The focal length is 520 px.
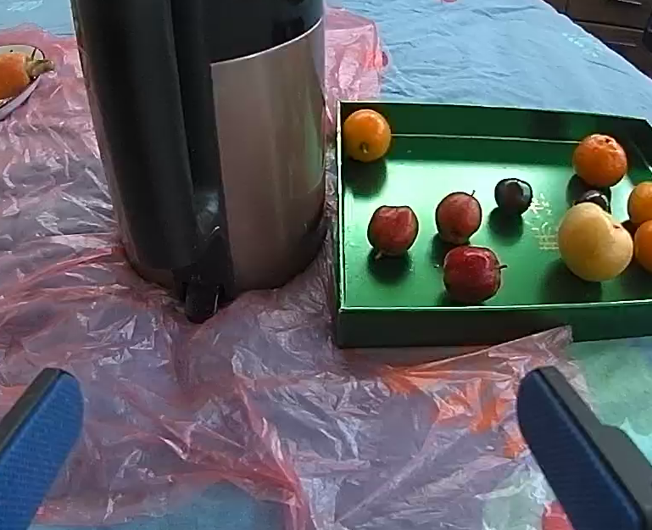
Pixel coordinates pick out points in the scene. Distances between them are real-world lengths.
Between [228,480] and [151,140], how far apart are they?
0.16 m

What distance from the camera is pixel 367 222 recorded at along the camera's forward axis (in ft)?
1.18

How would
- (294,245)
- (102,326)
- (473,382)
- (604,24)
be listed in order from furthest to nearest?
(604,24) → (294,245) → (102,326) → (473,382)

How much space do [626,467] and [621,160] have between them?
370mm

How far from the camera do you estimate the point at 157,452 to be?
230 millimetres

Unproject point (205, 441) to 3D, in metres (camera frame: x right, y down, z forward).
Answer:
(-0.056, 0.085, 0.236)

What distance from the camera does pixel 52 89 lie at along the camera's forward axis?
1.581ft

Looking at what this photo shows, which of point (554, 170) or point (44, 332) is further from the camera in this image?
point (554, 170)

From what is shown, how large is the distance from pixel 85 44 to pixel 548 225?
1.072 feet

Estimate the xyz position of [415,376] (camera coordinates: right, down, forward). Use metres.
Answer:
(0.045, 0.057, 0.258)

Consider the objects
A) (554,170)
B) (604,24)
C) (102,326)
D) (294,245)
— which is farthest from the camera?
(604,24)

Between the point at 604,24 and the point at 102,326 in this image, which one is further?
the point at 604,24

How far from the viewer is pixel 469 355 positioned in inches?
10.37

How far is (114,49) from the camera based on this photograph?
144 mm

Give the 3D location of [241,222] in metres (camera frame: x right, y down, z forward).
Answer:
(-0.046, -0.023, 0.283)

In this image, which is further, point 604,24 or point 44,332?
point 604,24

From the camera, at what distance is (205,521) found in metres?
0.22

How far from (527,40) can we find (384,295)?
493mm

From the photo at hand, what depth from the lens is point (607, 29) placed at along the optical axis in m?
1.54

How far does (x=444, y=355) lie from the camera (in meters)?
0.28

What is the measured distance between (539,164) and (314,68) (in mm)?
241

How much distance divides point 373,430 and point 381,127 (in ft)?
0.79

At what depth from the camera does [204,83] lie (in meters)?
0.21
